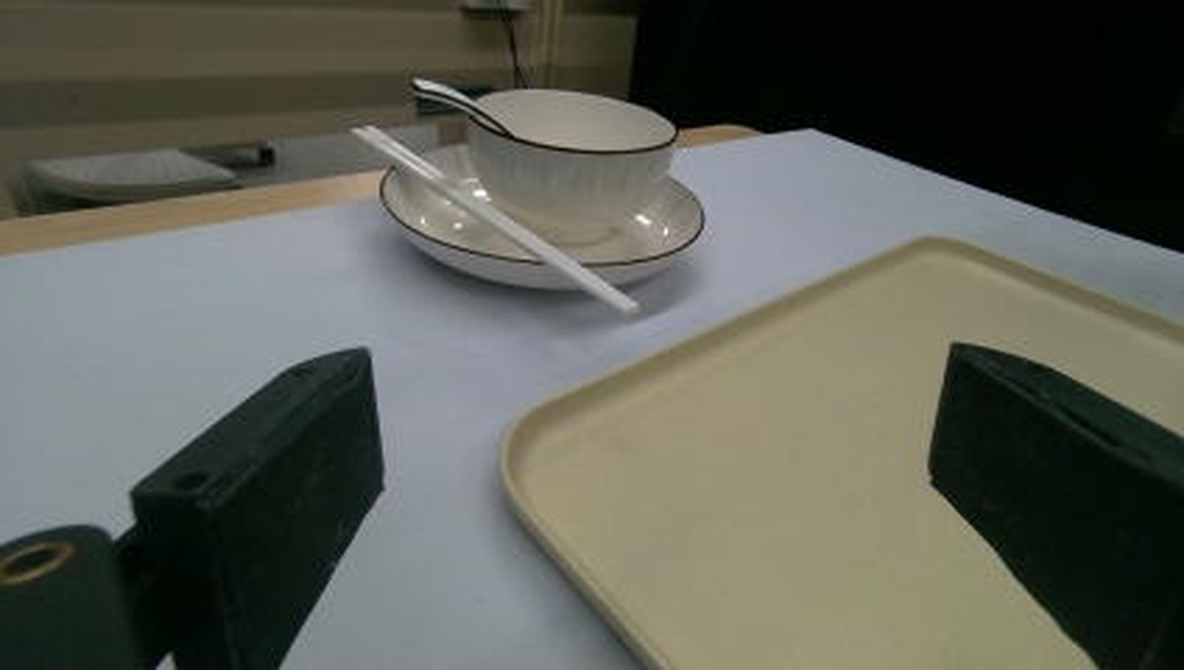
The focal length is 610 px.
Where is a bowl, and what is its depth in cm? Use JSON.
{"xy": [573, 174], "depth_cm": 29.0}
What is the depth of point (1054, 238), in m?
0.48
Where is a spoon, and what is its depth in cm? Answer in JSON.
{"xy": [428, 90], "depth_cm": 28.7}
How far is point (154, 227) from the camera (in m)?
0.36
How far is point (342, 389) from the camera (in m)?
0.07
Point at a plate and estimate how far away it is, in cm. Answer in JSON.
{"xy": [671, 230], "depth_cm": 35.3}
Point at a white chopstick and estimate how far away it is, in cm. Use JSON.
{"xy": [417, 166], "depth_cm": 33.7}
